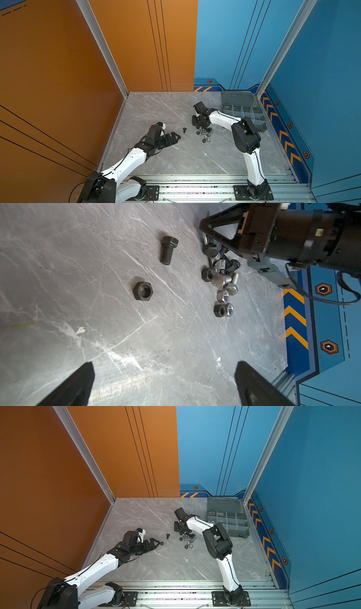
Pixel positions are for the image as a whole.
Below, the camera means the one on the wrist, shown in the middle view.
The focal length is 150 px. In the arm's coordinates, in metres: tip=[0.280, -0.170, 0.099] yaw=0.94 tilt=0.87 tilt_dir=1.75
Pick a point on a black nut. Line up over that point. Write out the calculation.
Black nut: pixel (143, 291)
Going straight down, the gripper lands at: (113, 344)
Offset right in the picture: about 0.033 m
Offset up in the picture: about 0.055 m
Picture right, in the arm's axes = (cos(yaw), sin(yaw)) = (cos(0.94), sin(0.94)) = (0.590, 0.808)
Picture up, in the arm's axes = (-sin(yaw), cos(yaw)) = (-0.808, 0.590)
Move = offset right * picture right + offset up * picture up = 0.033 * (0.590, 0.808) + 0.055 * (-0.808, 0.590) = (-0.025, 0.059) m
Goal = tip + move = (0.280, -0.170) + (-0.025, 0.059) = (0.255, -0.111) m
Distance to move = sqrt((-0.025)^2 + 0.059^2) = 0.064 m
Lined up to begin with (within 0.02 m)? 0.064 >= 0.02, so no
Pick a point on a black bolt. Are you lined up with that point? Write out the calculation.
Black bolt: pixel (167, 250)
Going straight down, the gripper lands at: (113, 344)
Offset right in the picture: about 0.063 m
Offset up in the picture: about 0.108 m
Picture right, in the arm's axes = (cos(yaw), sin(yaw)) = (cos(0.94), sin(0.94)) = (0.590, 0.808)
Picture up, in the arm's axes = (-sin(yaw), cos(yaw)) = (-0.808, 0.590)
Move = offset right * picture right + offset up * picture up = 0.063 * (0.590, 0.808) + 0.108 * (-0.808, 0.590) = (-0.050, 0.115) m
Goal = tip + move = (0.280, -0.170) + (-0.050, 0.115) = (0.230, -0.055) m
Distance to move = sqrt((-0.050)^2 + 0.115^2) = 0.125 m
Lined up (within 0.02 m)? 0.125 >= 0.02, so no
